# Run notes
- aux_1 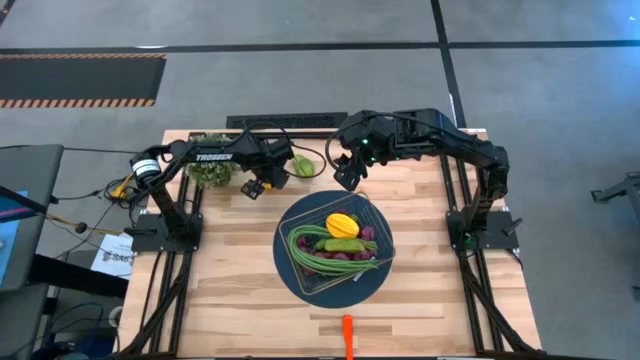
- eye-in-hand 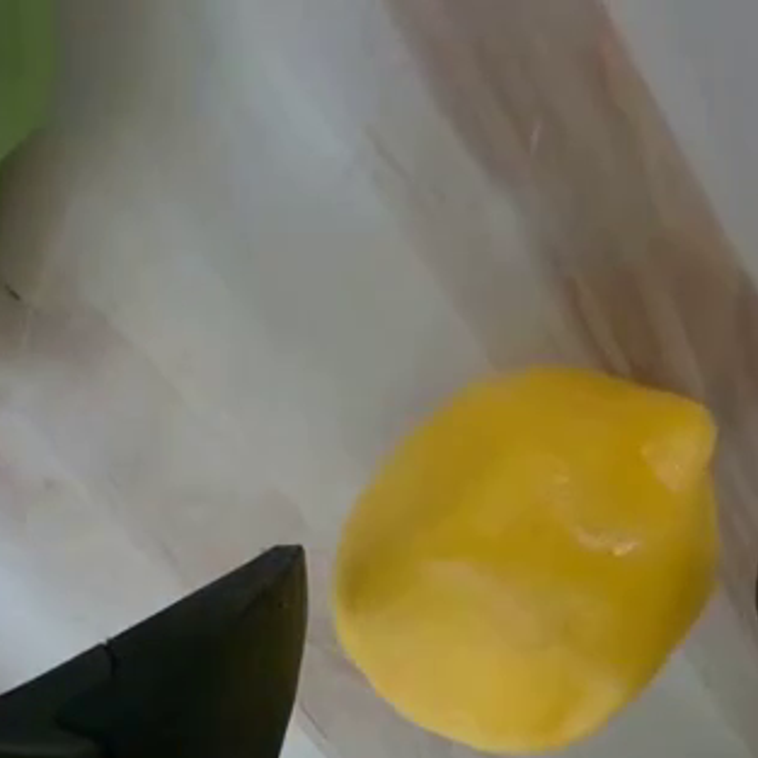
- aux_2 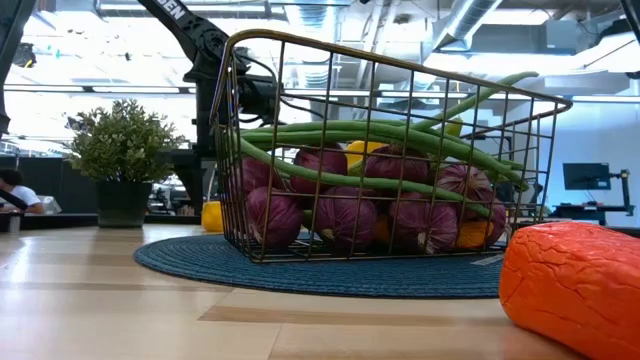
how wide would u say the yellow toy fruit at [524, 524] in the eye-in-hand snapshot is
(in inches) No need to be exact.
2
